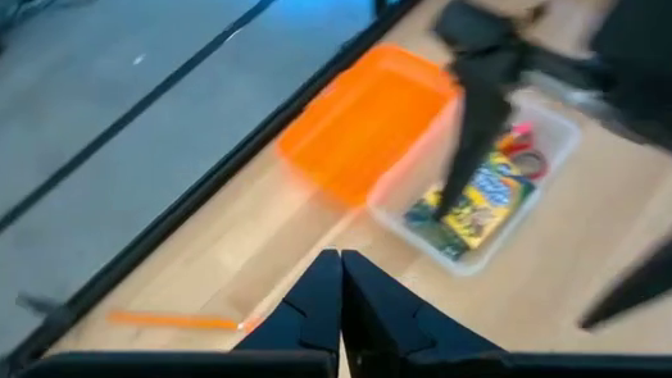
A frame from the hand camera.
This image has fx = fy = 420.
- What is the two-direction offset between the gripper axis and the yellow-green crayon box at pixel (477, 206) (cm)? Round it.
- The in-plane displacement from the gripper axis to the yellow-green crayon box at pixel (477, 206) amounts to 17 cm to the right and 9 cm down.
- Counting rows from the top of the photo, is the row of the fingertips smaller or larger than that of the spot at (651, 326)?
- The row number is smaller for the fingertips.
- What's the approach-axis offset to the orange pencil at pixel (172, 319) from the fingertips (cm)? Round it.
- That'd be 29 cm.
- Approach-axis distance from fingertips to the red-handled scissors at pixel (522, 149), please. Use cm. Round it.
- The red-handled scissors at pixel (522, 149) are 37 cm ahead.
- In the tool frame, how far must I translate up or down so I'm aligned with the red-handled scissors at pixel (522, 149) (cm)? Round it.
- The up/down move of the end effector in its own frame that lines it up with the red-handled scissors at pixel (522, 149) is 5 cm down.
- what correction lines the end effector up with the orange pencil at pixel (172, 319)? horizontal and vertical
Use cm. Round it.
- Just 15 cm to the left and 22 cm down.
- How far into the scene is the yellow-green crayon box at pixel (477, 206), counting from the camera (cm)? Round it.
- The depth is 41 cm.
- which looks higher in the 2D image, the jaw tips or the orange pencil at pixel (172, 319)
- In the 2D image, the jaw tips appear higher than the orange pencil at pixel (172, 319).
